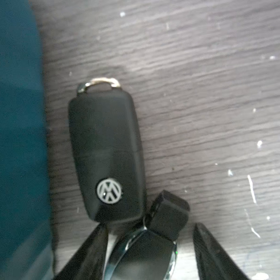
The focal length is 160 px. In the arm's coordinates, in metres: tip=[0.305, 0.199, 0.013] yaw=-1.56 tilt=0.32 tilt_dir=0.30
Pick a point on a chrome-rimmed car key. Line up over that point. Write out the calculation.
Chrome-rimmed car key: at (144, 257)
Where the gripper would land: (157, 230)
Gap right in the image ≈ -0.005 m
Gap up in the image ≈ -0.004 m
Image right, in the arm's axes = (cos(yaw), sin(yaw)) = (cos(-1.56), sin(-1.56)) = (0.011, -1.000)
Image up, in the arm's axes = (-sin(yaw), cos(yaw)) = (1.000, 0.011)
Move = gap right × image right + gap up × image up = -0.005 × (0.011, -1.000) + (-0.004) × (1.000, 0.011) = (-0.004, 0.005) m
Target = tip + move = (0.305, 0.199) + (-0.004, 0.005) = (0.301, 0.204) m
Distance to move = √((-0.004)² + 0.005²) = 0.006 m
Lined up to begin with (within 0.02 m)? 0.006 < 0.02, so yes
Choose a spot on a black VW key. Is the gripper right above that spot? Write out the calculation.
Black VW key: at (107, 158)
Where the gripper would land: (157, 230)
Gap right in the image ≈ -0.024 m
Gap up in the image ≈ 0.045 m
Image right, in the arm's axes = (cos(yaw), sin(yaw)) = (cos(-1.56), sin(-1.56)) = (0.011, -1.000)
Image up, in the arm's axes = (-sin(yaw), cos(yaw)) = (1.000, 0.011)
Move = gap right × image right + gap up × image up = -0.024 × (0.011, -1.000) + 0.045 × (1.000, 0.011) = (0.045, 0.024) m
Target = tip + move = (0.305, 0.199) + (0.045, 0.024) = (0.350, 0.223) m
Distance to move = √(0.045² + 0.024²) = 0.051 m
Lined up (within 0.02 m)? 0.051 ≥ 0.02, so no
